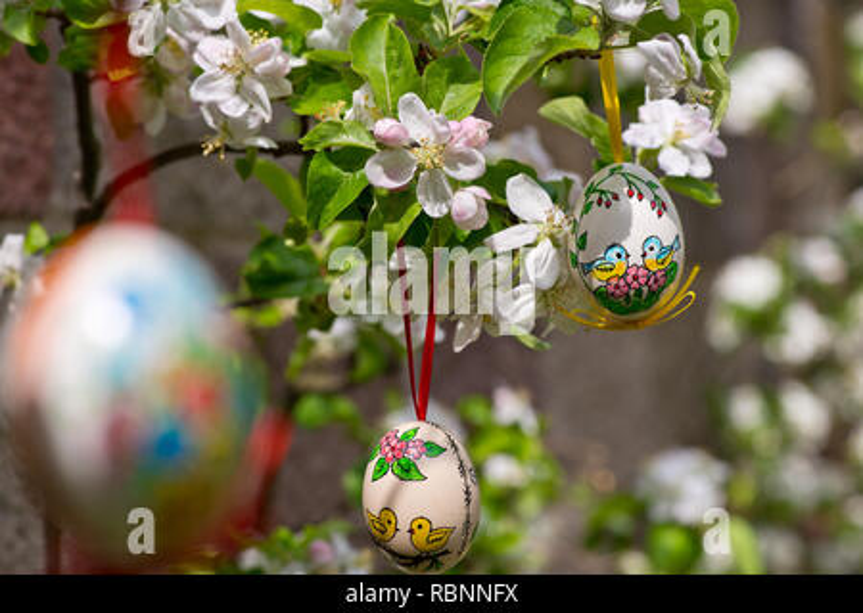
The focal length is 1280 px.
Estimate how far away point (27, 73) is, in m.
0.657
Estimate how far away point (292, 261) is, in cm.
56.1
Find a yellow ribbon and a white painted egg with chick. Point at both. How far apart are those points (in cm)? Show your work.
Yellow ribbon: at (653, 318), depth: about 47.7 cm
White painted egg with chick: at (420, 499), depth: about 45.5 cm
Offset in the image plane: about 10.7 cm
Depth offset = 47.7 - 45.5 = 2.2 cm
Total distance = sqrt(offset in the image plane^2 + depth offset^2) = sqrt(10.7^2 + 2.2^2) = 10.9 cm
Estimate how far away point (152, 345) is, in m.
0.555
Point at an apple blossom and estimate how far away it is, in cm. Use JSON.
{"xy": [422, 158], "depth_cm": 44.4}
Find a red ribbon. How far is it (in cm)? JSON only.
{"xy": [426, 343], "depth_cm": 48.8}
